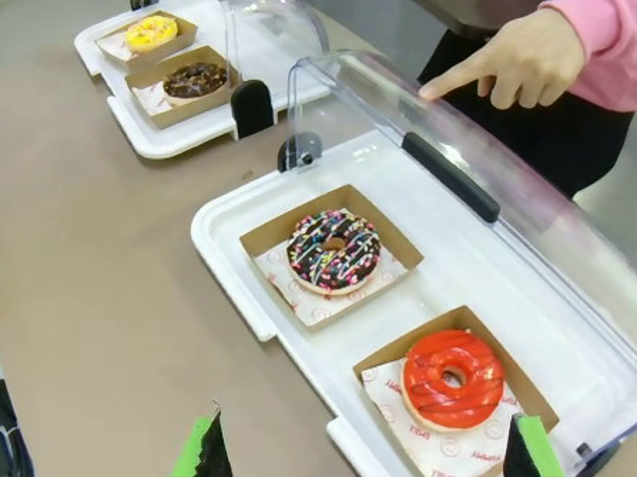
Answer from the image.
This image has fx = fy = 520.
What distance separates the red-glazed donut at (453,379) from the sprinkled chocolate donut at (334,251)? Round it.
7 inches
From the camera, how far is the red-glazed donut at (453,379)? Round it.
17 inches
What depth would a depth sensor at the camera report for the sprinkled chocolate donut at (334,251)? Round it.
20 inches
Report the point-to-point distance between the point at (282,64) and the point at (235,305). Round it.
13 inches
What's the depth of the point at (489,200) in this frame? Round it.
13 inches
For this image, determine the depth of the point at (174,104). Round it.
28 inches
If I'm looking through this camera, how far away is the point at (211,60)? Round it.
30 inches
